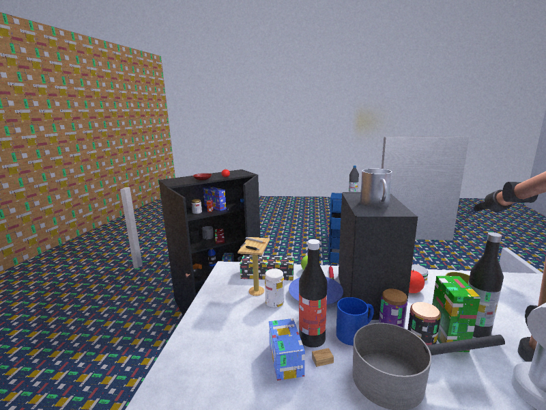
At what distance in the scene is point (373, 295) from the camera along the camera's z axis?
36.71 inches

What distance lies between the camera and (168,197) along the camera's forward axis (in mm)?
2082

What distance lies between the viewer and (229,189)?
2.63m

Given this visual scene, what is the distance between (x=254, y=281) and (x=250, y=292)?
0.153 ft

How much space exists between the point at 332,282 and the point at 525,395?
1.905ft

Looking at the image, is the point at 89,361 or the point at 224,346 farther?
the point at 89,361

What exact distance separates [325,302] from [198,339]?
0.38m

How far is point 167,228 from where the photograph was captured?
2.33 meters

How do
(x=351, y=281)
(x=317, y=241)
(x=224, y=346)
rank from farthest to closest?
1. (x=351, y=281)
2. (x=224, y=346)
3. (x=317, y=241)

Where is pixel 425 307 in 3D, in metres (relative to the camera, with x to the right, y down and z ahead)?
(0.413, 0.276, 0.835)

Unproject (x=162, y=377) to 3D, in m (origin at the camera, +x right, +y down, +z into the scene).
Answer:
(-0.276, 0.429, 0.766)

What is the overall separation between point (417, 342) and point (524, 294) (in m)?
0.61

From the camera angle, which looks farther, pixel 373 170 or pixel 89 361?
pixel 89 361

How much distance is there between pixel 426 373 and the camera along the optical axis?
0.66 m

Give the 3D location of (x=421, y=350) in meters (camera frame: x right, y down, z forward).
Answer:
(0.356, 0.348, 0.739)

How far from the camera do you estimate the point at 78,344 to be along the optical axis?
2.14m

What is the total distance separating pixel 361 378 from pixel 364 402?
0.153ft

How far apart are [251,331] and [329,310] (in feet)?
0.88

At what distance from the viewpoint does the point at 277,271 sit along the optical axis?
102.5 centimetres

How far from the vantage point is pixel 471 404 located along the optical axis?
26.74 inches

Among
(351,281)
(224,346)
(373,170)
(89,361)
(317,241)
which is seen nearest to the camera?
(317,241)

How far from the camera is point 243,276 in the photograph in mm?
1203

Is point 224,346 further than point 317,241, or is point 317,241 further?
point 224,346
